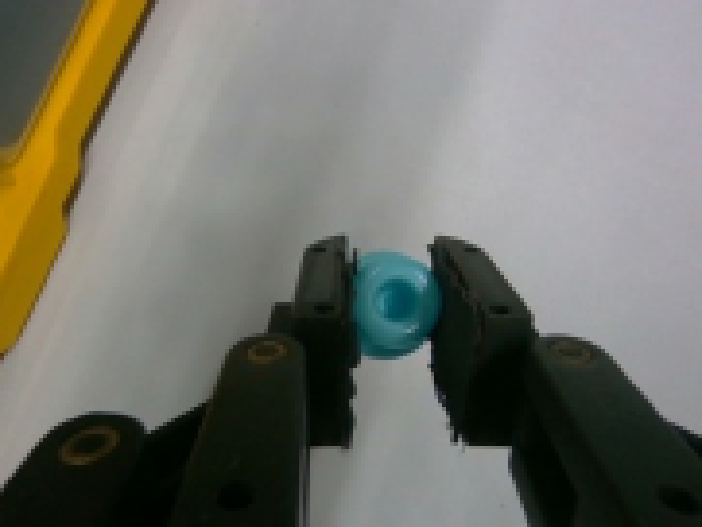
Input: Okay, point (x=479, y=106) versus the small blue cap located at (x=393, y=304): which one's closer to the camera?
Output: The small blue cap located at (x=393, y=304)
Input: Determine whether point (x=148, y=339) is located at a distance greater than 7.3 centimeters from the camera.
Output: Yes
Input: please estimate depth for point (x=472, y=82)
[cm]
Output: 18.3 centimeters
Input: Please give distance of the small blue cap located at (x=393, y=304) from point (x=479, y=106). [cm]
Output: 11.5 centimeters
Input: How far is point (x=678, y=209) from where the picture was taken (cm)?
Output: 17.1 centimeters
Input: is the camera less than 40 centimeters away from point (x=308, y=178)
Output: Yes
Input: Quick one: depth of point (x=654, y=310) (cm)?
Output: 16.7 centimeters
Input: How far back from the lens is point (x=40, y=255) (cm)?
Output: 18.1 centimeters
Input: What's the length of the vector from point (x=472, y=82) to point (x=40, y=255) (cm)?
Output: 17.9 centimeters
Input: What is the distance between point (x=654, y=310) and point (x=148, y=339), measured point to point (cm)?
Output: 18.6 centimeters
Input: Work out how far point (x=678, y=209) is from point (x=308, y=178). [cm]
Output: 13.6 centimeters
